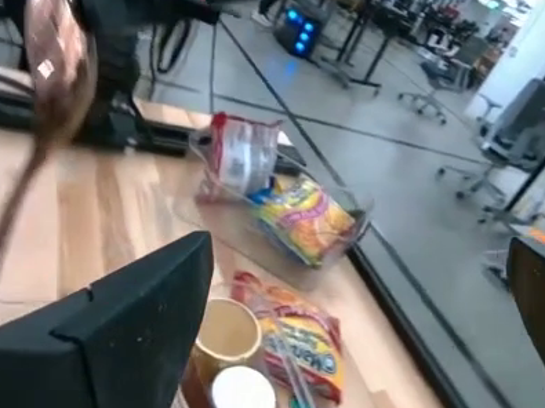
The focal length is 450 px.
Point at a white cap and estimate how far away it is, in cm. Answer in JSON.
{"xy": [243, 393], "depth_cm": 30.2}
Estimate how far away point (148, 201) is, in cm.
60.3
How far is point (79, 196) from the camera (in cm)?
55.0
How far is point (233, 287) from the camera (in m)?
0.50
